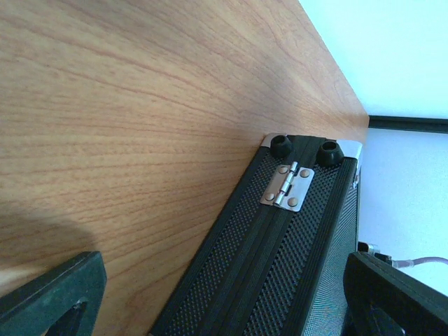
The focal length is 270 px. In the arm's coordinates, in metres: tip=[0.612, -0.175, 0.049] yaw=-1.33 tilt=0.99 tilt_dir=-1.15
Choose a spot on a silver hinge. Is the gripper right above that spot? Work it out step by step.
Silver hinge: pixel (290, 183)
Going straight down, the gripper lands at: (149, 237)
Error right in the picture ~ 0.074 m
Error up in the picture ~ 0.009 m
Picture right, in the arm's axes = (cos(yaw), sin(yaw)) = (cos(-1.33), sin(-1.33)) = (0.238, -0.971)
Picture up, in the arm's axes = (-sin(yaw), cos(yaw)) = (0.971, 0.238)
Move = error right * picture right + error up * picture up = 0.074 * (0.238, -0.971) + 0.009 * (0.971, 0.238) = (0.026, -0.070) m
New position = tip + move = (0.612, -0.175) + (0.026, -0.070) = (0.638, -0.245) m
Length of the move = sqrt(0.026**2 + (-0.070)**2) = 0.075 m
Lined up (within 0.02 m)? 0.075 >= 0.02, so no
